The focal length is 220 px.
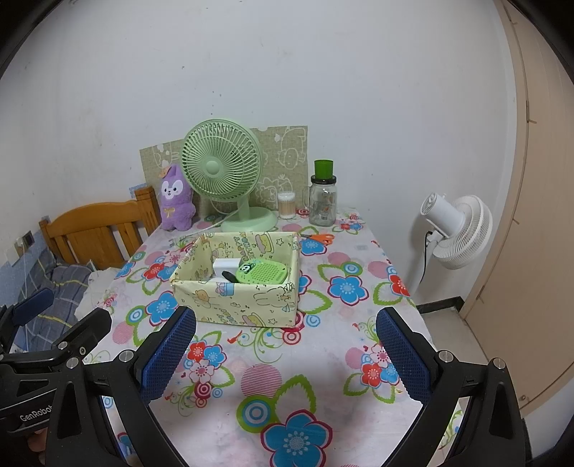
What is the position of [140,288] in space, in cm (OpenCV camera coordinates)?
(-34.8, 10.2, 44.0)

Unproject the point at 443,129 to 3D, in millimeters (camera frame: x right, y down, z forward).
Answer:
(611, -449, 599)

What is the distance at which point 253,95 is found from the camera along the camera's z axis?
1.859 ft

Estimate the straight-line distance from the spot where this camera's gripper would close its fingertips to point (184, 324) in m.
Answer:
0.062

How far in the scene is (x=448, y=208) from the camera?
0.590 m

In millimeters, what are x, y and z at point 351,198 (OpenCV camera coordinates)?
(239, -173, 759)

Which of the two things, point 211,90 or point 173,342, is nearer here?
point 173,342

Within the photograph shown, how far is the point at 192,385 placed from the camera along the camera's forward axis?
25.8 cm

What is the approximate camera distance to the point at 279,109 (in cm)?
59.6

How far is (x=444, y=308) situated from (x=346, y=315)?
130.5 centimetres

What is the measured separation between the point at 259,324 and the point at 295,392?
0.126 m

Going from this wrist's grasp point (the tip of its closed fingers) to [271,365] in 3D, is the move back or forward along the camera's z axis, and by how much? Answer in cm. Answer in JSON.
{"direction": "forward", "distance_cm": 16.4}

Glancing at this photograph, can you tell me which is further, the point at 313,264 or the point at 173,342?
the point at 313,264

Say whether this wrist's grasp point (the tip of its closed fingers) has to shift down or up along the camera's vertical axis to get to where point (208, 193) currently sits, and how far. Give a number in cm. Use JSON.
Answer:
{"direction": "up", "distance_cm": 17.2}

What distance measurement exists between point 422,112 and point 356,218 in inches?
19.19

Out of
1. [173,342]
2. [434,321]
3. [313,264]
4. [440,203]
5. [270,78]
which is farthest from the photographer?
[434,321]

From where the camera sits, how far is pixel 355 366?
10.96 inches

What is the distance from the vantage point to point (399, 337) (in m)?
0.080

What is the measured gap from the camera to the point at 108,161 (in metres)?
0.625

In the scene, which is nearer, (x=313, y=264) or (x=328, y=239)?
(x=313, y=264)

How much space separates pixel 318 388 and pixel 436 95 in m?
0.952

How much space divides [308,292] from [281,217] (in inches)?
13.59

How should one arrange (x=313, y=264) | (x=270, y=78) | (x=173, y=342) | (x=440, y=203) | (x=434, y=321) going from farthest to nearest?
(x=434, y=321)
(x=440, y=203)
(x=270, y=78)
(x=313, y=264)
(x=173, y=342)

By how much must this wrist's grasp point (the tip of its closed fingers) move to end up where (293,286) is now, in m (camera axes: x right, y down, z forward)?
(0.011, 0.020, 0.172)

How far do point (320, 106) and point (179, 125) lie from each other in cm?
46.6

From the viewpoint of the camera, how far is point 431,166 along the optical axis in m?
0.683

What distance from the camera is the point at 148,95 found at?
0.518m
